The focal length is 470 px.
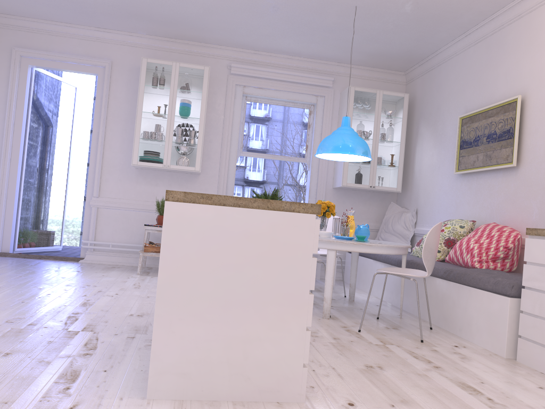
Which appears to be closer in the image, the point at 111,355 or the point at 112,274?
the point at 111,355

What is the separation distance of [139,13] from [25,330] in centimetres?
392

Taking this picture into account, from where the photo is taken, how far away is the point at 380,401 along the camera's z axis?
2084mm

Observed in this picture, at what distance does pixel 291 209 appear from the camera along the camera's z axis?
2.00 m

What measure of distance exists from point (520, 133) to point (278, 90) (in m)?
3.19

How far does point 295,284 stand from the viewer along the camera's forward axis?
6.55 ft

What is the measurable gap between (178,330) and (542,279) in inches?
86.4

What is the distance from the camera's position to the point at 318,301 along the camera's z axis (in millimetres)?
4552

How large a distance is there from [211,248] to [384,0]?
3610mm

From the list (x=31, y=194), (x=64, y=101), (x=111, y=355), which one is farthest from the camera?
(x=64, y=101)

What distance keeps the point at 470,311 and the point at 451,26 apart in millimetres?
3104

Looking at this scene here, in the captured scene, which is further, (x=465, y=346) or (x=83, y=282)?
(x=83, y=282)

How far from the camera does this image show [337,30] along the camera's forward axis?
5.32 metres

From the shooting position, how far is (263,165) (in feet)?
31.8

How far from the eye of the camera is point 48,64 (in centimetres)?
591

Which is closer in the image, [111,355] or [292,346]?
[292,346]

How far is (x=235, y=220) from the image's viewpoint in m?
1.96

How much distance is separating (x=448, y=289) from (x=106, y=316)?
258 cm

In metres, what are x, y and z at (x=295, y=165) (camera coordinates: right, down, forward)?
(0.47, -0.80, 9.79)

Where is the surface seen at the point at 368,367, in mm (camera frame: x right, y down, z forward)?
(519, 887, 2566)

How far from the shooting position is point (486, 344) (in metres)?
3.21

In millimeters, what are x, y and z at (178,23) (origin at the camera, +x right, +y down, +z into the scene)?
(-1106, -2122, 5527)

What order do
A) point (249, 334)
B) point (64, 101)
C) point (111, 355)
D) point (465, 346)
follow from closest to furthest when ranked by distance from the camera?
point (249, 334) → point (111, 355) → point (465, 346) → point (64, 101)
